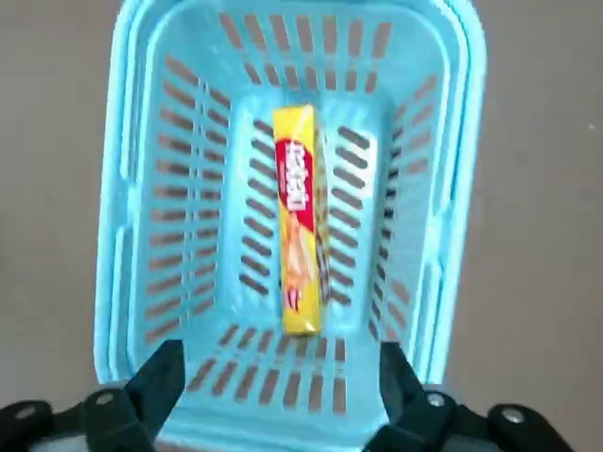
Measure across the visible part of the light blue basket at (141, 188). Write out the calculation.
Physical size ≈ 23.5 cm
Opposite edges: (100, 214), (465, 231)
Size in pixels = √((465 − 100)² + (231 − 214)²) = 365 px
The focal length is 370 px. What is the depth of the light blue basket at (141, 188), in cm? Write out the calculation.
Distance from the camera = focal length × physical size ÷ size in pixels = 370 × 23.5 ÷ 365 = 23.8 cm
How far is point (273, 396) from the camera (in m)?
0.282
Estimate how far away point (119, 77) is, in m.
0.235
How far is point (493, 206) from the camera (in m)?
0.389
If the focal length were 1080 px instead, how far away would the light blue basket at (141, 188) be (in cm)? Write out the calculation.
Distance from the camera = focal length × physical size ÷ size in pixels = 1080 × 23.5 ÷ 365 = 69.5 cm
